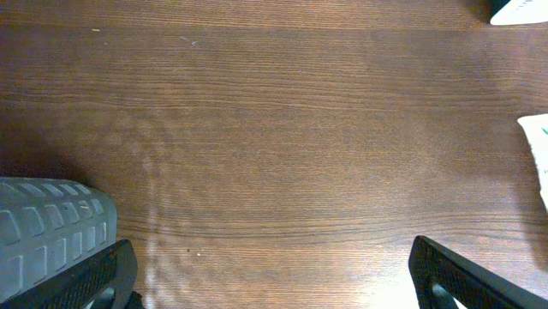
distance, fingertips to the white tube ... 43 cm.
